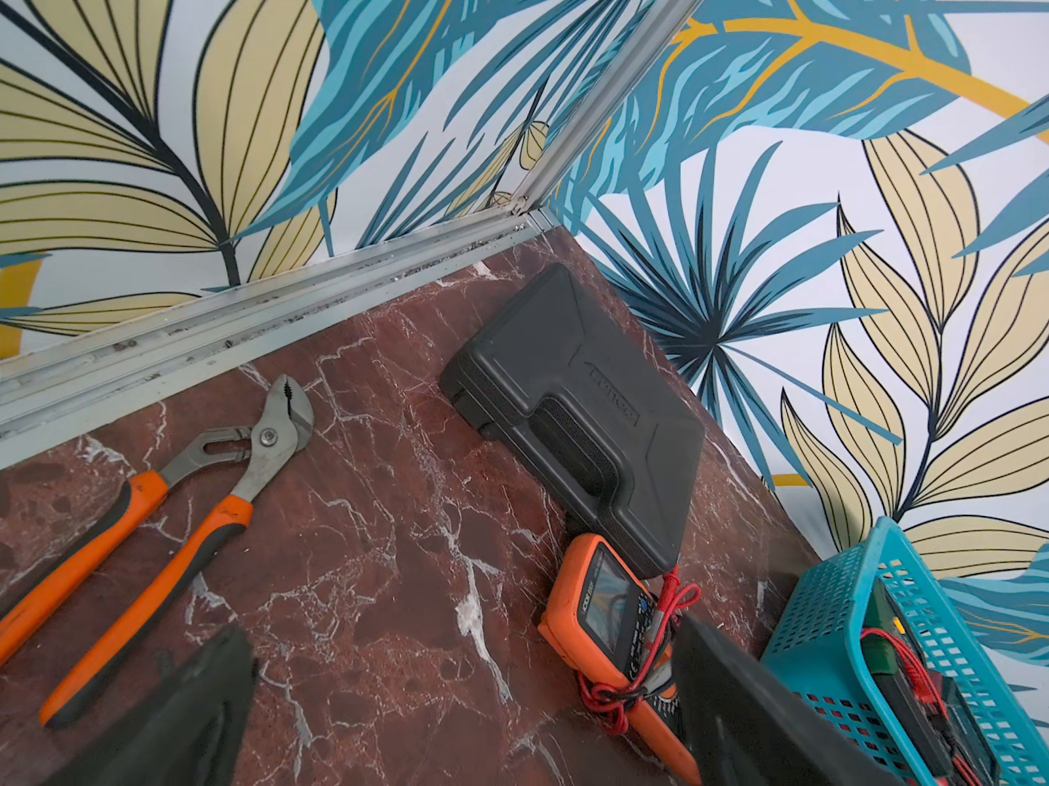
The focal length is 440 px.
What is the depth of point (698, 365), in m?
0.622
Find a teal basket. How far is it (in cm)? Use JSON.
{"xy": [813, 656], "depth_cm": 38.3}
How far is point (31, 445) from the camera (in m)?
0.225
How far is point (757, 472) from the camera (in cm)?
63.2
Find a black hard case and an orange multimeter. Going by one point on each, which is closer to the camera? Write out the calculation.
Black hard case: at (555, 386), depth ≈ 35.8 cm
Orange multimeter: at (599, 615), depth ≈ 30.6 cm
Compare the depths: 30.6 < 35.8
Closer: orange multimeter
